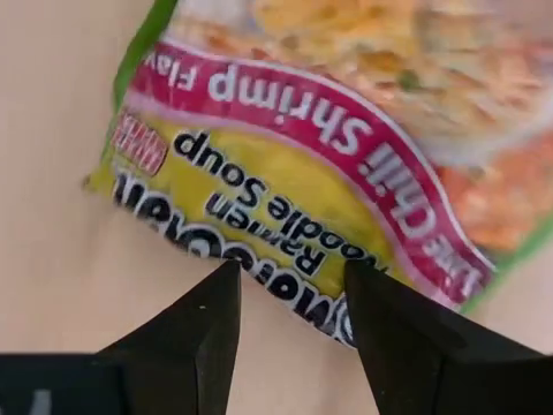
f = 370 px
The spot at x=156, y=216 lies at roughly 0.106 meters from the camera.
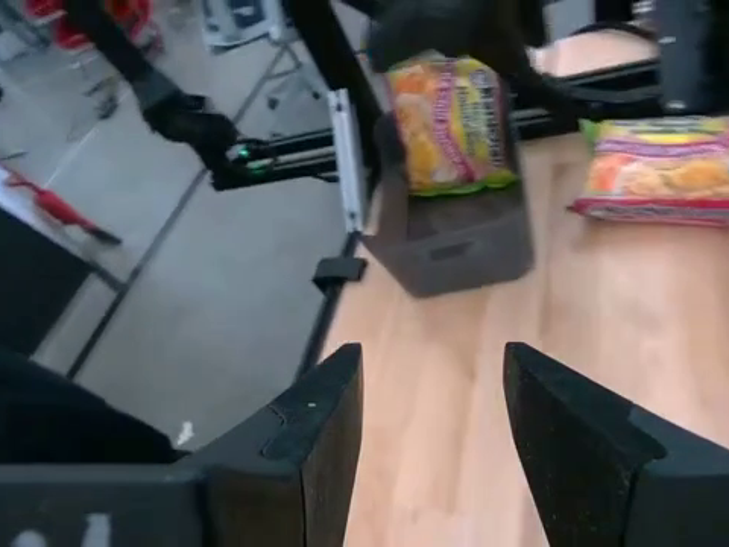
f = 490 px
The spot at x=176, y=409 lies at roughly 1.721 meters from the camera.
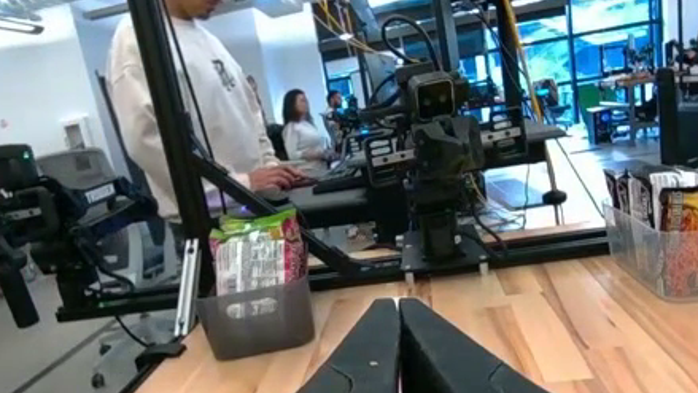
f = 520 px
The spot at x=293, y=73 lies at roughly 5.253 meters from the camera.
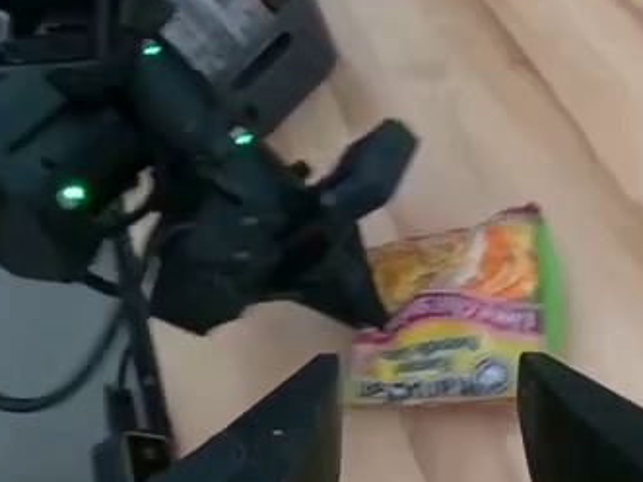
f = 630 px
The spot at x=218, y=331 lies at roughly 0.455 meters from the camera.
